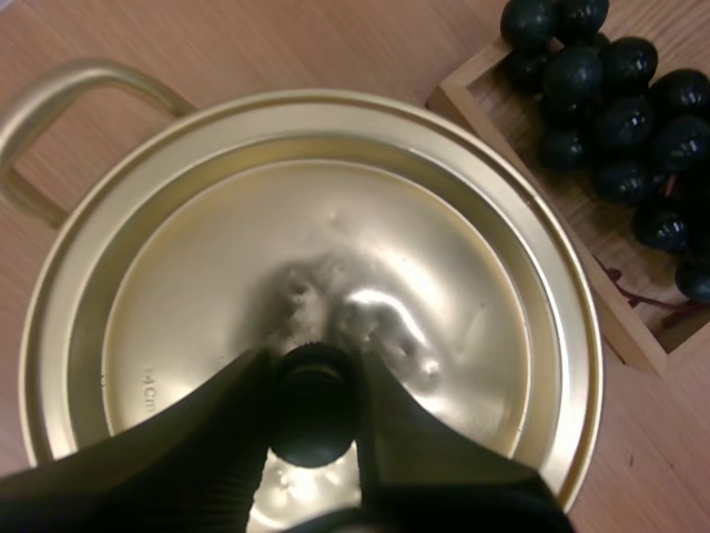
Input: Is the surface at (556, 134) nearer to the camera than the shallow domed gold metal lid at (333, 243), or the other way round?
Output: the shallow domed gold metal lid at (333, 243)
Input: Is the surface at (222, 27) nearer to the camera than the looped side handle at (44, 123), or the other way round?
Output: the looped side handle at (44, 123)
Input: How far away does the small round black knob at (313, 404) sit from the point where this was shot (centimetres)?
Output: around 11.3 centimetres
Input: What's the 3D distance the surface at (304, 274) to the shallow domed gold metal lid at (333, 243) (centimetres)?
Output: around 1.3 centimetres
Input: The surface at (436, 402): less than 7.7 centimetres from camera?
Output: no
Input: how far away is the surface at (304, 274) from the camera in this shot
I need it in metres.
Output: around 0.129 metres
